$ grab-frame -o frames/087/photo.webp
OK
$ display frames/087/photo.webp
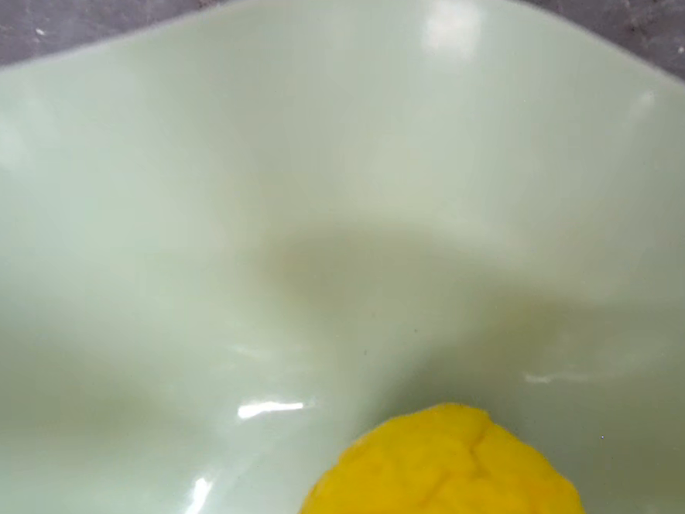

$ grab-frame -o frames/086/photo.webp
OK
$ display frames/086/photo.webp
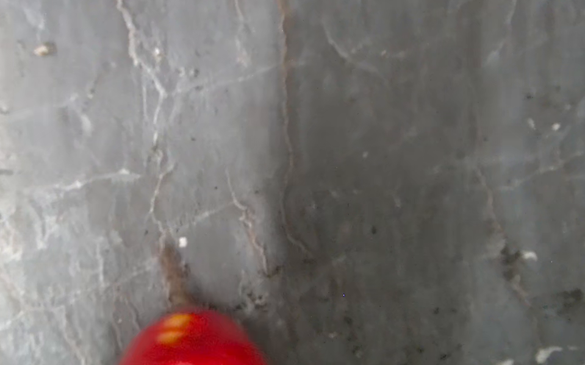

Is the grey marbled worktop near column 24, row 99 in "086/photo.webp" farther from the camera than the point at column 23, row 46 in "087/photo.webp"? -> No.
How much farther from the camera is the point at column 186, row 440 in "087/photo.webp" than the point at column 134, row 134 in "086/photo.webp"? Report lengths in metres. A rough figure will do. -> 0.03 m.
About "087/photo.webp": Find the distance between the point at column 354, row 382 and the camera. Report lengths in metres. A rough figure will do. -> 0.11 m.
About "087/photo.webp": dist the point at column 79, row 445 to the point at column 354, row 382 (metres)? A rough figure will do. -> 0.05 m.
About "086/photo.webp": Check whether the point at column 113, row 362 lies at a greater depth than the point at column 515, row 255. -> No.
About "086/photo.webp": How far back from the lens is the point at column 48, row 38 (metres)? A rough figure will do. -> 0.08 m.
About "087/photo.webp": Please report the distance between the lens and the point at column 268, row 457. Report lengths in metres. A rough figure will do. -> 0.12 m.
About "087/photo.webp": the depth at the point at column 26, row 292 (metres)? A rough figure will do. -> 0.09 m.
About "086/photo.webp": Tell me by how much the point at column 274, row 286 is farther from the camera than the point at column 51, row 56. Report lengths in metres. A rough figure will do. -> 0.02 m.
